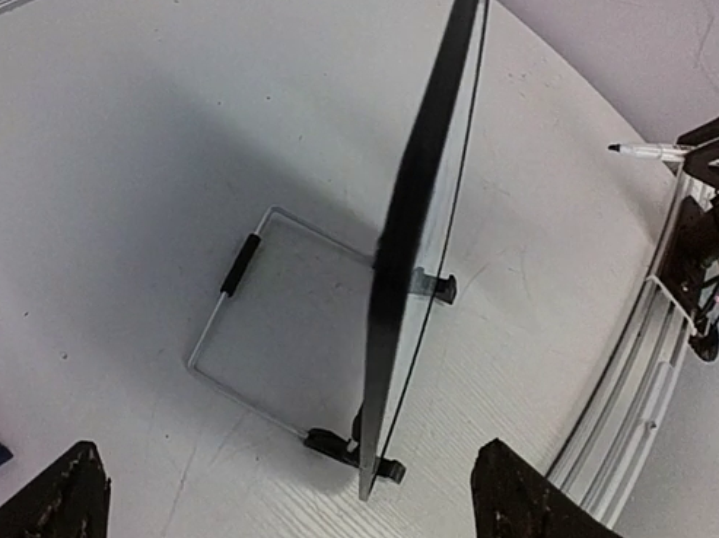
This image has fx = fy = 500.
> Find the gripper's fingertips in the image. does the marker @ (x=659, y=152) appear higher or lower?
Higher
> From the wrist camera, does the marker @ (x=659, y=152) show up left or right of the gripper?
Right
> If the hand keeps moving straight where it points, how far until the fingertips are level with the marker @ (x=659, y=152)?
163 millimeters
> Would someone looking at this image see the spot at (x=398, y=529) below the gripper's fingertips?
Yes
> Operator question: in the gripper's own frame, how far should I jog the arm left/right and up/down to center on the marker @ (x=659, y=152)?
208 millimeters to the right, 21 millimeters up
